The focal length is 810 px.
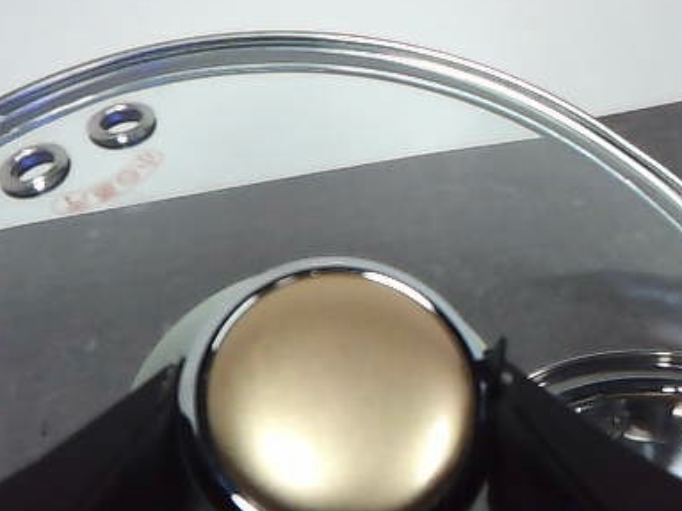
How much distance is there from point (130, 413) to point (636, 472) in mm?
63

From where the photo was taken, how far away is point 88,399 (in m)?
0.638

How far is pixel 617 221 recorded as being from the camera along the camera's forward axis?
739 millimetres

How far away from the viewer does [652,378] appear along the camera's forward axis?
421 millimetres

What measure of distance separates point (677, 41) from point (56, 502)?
2.886 ft

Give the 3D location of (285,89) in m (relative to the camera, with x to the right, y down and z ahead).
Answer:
(-0.055, -0.165, 0.795)

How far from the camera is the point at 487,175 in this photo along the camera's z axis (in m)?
0.819

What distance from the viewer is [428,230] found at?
2.498 feet

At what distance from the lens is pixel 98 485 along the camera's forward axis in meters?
0.089

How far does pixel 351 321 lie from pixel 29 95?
0.115 metres

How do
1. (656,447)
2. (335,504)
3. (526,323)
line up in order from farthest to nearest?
1. (526,323)
2. (656,447)
3. (335,504)

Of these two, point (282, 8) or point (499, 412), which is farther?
point (282, 8)

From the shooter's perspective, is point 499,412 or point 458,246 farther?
point 458,246

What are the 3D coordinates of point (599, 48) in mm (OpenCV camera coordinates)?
(266, -213, 827)

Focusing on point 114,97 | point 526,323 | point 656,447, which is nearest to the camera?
point 114,97

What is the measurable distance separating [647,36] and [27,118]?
2.545ft

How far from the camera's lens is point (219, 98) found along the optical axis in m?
0.786

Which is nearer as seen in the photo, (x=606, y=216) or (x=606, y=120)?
(x=606, y=216)

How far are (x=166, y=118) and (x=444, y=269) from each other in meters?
0.311

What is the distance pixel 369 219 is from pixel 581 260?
0.662 feet

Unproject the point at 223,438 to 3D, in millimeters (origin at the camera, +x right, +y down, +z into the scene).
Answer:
(-15, 23, 103)

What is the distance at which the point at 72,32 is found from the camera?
0.718 m

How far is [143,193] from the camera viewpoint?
2.740ft
